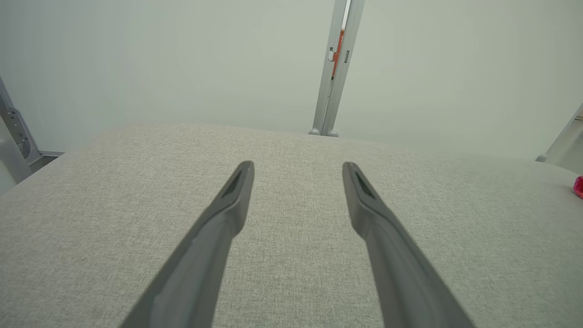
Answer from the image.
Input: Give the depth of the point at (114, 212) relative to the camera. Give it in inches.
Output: Roughly 8.8 in
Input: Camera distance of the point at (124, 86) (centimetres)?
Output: Roughly 66.8 cm
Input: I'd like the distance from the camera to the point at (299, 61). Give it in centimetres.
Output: Roughly 65.9 cm
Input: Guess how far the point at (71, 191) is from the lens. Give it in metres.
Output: Roughly 0.244 m
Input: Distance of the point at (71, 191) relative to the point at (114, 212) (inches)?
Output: Roughly 3.0 in
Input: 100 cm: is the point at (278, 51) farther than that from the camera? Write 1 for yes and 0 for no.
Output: 0
